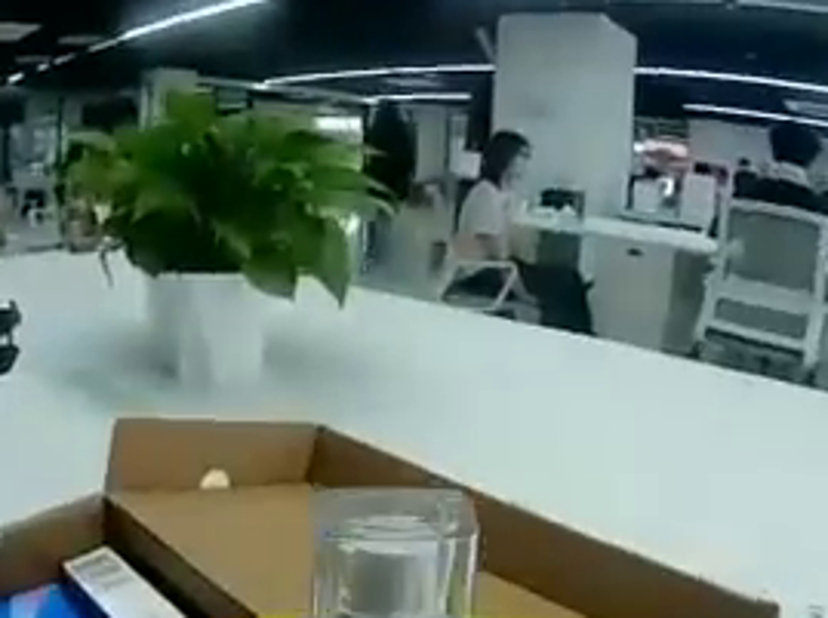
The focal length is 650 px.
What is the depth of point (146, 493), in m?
0.322
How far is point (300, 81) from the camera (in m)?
4.496
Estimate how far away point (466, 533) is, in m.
0.106
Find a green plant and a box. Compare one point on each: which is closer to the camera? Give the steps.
Green plant: pixel (201, 189), depth ~ 66.1 cm
Box: pixel (229, 554), depth ~ 27.8 cm
Comparison: 27.8 < 66.1
Answer: box
